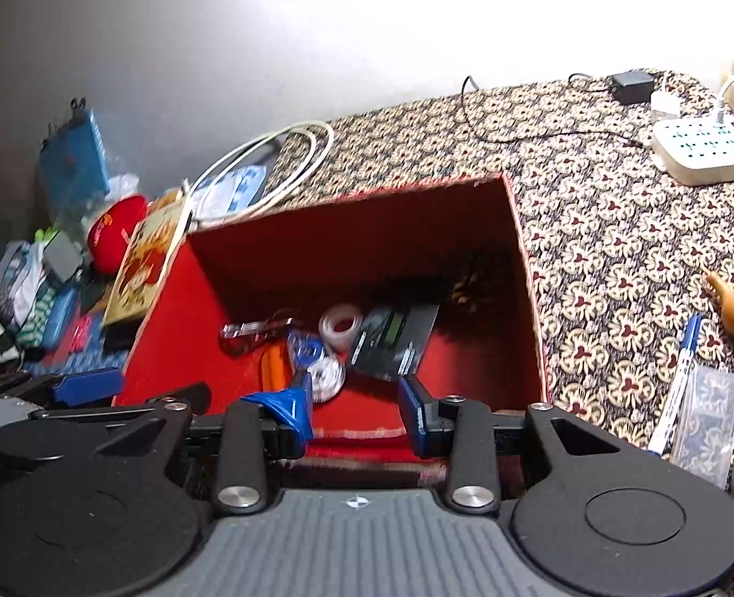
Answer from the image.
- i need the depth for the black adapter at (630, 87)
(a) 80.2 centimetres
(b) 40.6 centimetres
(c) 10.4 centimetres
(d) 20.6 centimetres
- b
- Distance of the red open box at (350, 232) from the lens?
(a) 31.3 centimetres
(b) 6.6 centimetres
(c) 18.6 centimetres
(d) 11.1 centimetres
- a
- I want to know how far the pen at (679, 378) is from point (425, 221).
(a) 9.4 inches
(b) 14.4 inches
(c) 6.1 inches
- a
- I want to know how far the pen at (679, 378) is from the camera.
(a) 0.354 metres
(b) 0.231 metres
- b
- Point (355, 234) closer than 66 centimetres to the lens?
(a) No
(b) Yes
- b
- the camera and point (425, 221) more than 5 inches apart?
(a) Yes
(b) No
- a
